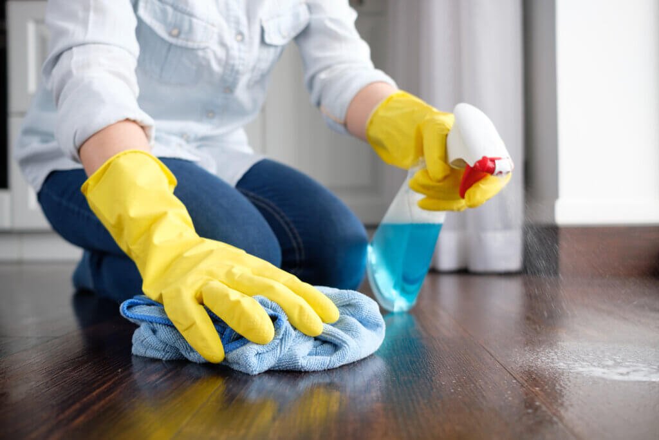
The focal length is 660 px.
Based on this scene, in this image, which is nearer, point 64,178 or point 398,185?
point 64,178

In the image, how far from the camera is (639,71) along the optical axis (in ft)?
5.10

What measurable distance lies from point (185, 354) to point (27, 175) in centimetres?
63

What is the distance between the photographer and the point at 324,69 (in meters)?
1.17

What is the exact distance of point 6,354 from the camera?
2.43 ft

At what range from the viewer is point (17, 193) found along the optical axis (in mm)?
2211

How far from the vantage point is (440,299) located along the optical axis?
3.91 ft

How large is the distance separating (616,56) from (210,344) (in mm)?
1335

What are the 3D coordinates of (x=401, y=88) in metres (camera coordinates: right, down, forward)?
(0.22, -0.40, 1.99)

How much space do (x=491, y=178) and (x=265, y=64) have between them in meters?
0.53

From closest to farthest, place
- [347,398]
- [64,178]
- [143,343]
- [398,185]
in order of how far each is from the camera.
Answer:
1. [347,398]
2. [143,343]
3. [64,178]
4. [398,185]

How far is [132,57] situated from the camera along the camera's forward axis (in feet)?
2.92

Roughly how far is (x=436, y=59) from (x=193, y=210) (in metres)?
1.08

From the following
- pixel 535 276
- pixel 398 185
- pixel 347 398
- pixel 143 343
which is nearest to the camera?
pixel 347 398

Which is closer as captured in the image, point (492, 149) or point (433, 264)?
point (492, 149)

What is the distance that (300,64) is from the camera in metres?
2.17

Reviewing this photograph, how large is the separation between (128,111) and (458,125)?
397 millimetres

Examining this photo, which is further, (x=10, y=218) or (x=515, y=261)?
(x=10, y=218)

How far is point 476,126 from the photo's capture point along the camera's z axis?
2.49 feet

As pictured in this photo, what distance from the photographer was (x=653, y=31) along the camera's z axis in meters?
1.54

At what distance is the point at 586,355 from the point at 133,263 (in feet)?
2.30

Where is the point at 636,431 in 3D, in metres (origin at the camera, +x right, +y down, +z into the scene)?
(0.21, 0.15, 0.45)

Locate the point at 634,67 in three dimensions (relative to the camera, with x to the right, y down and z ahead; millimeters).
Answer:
(722, -361, 1558)
